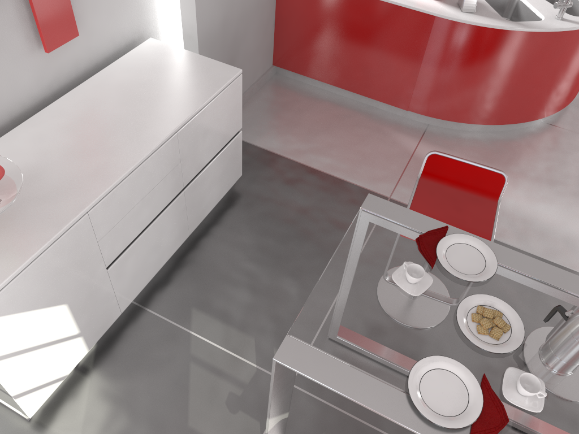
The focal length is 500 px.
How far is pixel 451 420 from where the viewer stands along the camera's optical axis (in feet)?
4.52

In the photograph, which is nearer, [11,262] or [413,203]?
[11,262]

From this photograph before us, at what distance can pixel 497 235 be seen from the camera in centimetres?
323

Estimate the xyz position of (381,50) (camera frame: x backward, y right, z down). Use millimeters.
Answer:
(-3696, 681, -1232)

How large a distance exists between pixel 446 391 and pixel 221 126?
1851mm

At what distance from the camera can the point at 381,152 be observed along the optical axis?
146 inches

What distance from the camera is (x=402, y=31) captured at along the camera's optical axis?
139 inches

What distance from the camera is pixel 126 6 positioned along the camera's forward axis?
271 cm

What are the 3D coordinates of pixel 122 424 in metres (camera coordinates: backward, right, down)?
(-2.28, -0.76, 0.94)

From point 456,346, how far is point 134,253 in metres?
1.57

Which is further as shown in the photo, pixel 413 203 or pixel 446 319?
pixel 413 203

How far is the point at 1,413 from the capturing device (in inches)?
89.6

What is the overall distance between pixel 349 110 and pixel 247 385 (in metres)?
2.41

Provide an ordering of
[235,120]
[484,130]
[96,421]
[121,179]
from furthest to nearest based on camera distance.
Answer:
1. [484,130]
2. [235,120]
3. [96,421]
4. [121,179]

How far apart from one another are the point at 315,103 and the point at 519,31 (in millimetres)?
1545

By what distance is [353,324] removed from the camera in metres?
1.57

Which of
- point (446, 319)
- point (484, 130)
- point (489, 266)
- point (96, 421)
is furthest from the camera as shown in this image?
point (484, 130)

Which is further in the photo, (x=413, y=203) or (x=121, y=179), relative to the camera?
(x=413, y=203)

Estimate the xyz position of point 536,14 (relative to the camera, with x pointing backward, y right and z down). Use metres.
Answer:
(-3.50, 1.72, -1.41)

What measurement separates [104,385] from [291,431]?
0.92 metres

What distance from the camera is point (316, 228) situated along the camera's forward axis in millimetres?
3161

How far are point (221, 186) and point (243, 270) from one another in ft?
1.81

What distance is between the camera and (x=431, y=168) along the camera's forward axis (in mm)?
2429
